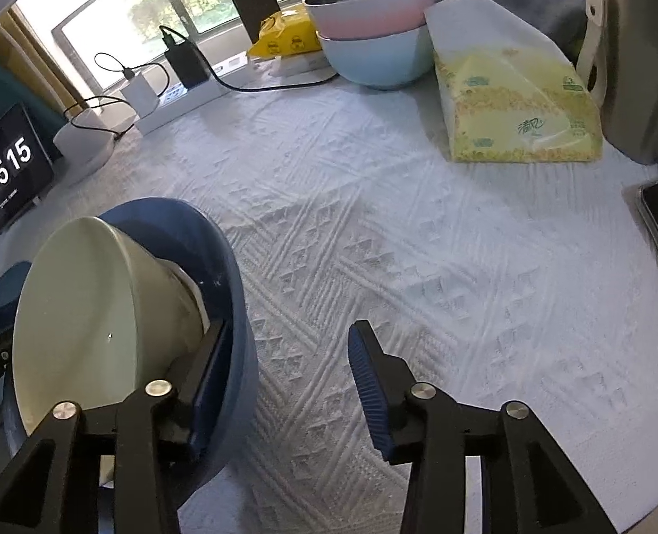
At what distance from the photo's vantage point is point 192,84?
1.196ft

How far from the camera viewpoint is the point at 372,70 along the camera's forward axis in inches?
9.59

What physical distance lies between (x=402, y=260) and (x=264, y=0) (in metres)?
0.507

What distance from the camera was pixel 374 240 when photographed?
19.7cm

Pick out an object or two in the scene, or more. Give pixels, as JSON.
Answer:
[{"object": "dark blue bowl", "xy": [225, 267]}]

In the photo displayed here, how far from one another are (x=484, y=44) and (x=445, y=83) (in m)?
0.045

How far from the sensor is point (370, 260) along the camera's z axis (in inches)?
7.50

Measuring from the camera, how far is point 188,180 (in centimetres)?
28.8

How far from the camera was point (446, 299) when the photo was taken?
0.165 m

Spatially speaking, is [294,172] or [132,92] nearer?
[294,172]

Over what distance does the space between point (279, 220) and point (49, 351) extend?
0.565 ft

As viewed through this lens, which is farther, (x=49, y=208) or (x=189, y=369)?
(x=49, y=208)

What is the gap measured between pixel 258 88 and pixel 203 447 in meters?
0.360

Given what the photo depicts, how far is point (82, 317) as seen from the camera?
5.05 inches

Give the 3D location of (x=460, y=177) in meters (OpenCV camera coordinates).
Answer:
(0.090, -0.058, 0.202)

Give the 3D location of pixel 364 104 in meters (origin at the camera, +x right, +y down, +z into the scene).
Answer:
(0.036, -0.149, 0.275)

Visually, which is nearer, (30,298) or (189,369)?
(189,369)

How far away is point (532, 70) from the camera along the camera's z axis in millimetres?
158
